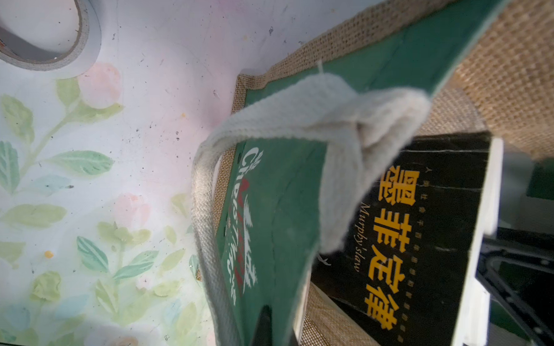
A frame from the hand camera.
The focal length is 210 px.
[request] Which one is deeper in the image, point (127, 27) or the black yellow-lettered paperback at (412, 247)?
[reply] point (127, 27)
